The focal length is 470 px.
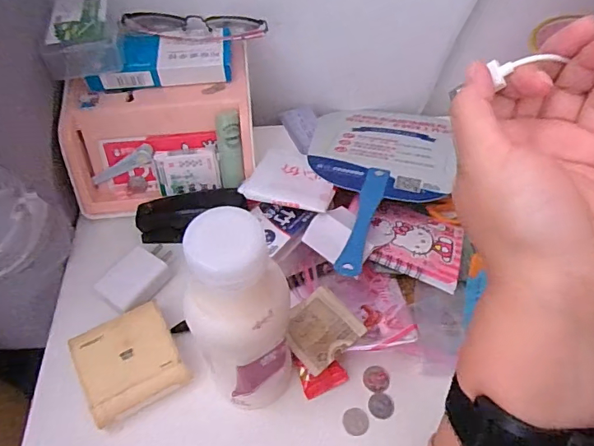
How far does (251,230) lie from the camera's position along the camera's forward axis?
8.96 inches

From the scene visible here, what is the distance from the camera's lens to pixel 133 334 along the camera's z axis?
357 mm

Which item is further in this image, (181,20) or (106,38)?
(181,20)

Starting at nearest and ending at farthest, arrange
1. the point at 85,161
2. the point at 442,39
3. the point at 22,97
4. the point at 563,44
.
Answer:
the point at 563,44, the point at 22,97, the point at 85,161, the point at 442,39

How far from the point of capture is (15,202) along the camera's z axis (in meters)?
0.34

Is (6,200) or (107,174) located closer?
(6,200)

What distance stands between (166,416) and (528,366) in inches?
9.67

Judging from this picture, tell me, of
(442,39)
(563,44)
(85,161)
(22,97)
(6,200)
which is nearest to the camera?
(563,44)

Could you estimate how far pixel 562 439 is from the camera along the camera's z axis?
20.6 cm

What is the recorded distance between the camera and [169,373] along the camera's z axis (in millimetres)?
341

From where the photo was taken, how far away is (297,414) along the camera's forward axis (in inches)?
13.38

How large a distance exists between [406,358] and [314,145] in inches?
9.09

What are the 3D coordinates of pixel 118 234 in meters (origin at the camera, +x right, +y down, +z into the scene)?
(-0.158, 0.010, 0.414)

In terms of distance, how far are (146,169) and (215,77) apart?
4.28 inches

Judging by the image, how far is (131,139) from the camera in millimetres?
438

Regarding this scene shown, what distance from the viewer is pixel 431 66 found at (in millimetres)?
513

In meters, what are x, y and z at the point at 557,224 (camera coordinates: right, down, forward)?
(0.110, 0.001, 0.197)

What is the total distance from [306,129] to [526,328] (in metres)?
0.37

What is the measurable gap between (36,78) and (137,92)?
0.271 ft

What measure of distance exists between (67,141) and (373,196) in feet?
0.91

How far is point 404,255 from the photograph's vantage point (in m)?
0.38

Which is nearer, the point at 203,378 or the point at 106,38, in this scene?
the point at 203,378

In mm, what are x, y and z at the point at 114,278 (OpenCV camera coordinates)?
(-153, 47, 393)
